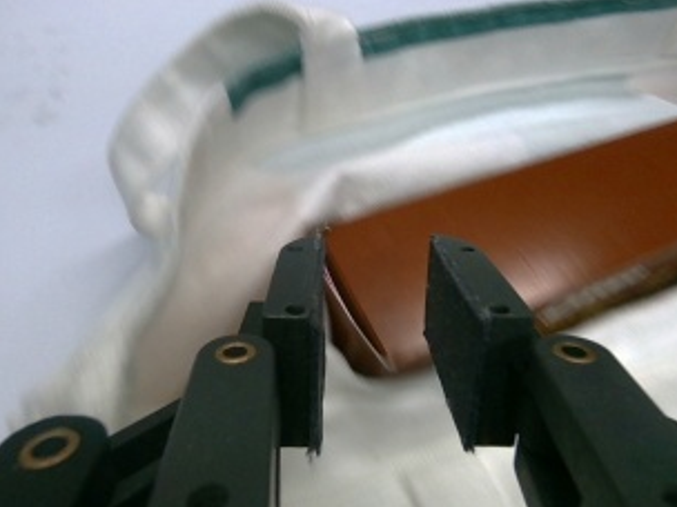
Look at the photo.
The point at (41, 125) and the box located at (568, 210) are 25.2 centimeters apart.
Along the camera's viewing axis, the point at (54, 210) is 21.4 centimeters out.
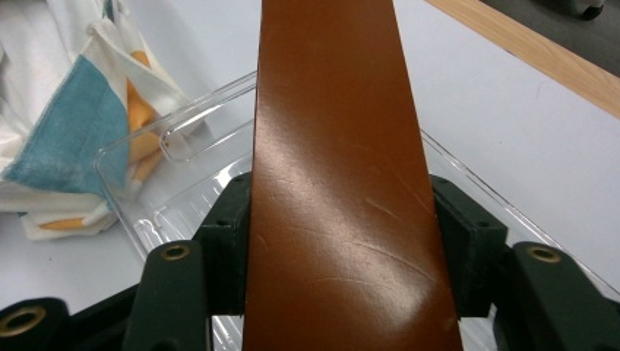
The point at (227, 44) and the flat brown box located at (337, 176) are 28.4 centimeters apart.
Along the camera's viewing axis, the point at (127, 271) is 20.8 centimeters out.
